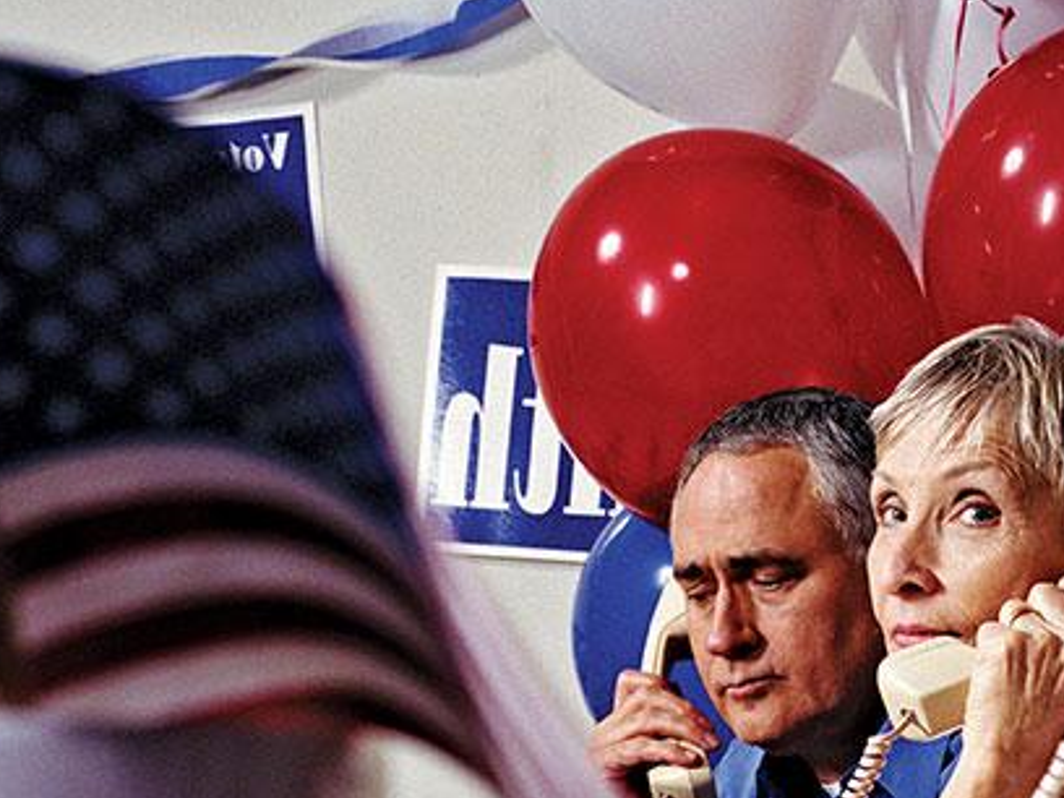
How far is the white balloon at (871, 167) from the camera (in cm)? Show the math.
Edges: (800, 129), (921, 250)
Actual span ~ 18.3 cm
Span in the image = sqrt((921 - 800)**2 + (250 - 129)**2) = 171 px
Focal length ~ 3090 px
Depth = focal length * actual span / span in the image = 3090 * 18.3 / 171 = 330.7 cm
